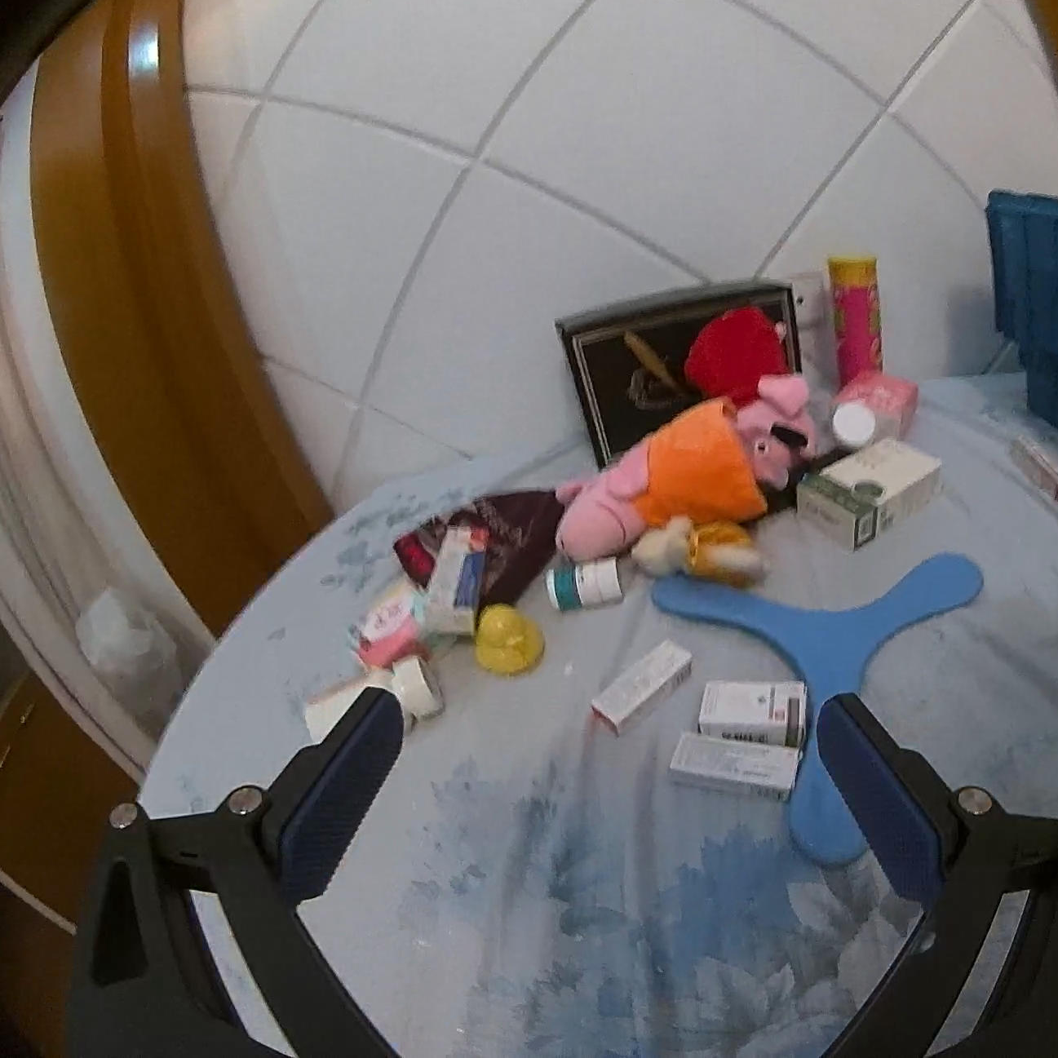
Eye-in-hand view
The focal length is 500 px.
the red plush at (x=732, y=347) ↔ the blue three-armed boomerang at (x=832, y=641) distance - 31.2 centimetres.
the black framed box at (x=648, y=374) ↔ the pink-yellow can at (x=856, y=327) distance - 28.0 centimetres.
the white-green box at (x=867, y=491) ↔ the pale blue cloth at (x=688, y=935) distance - 36.3 centimetres.
the yellow duck depth value - 35.4 centimetres.
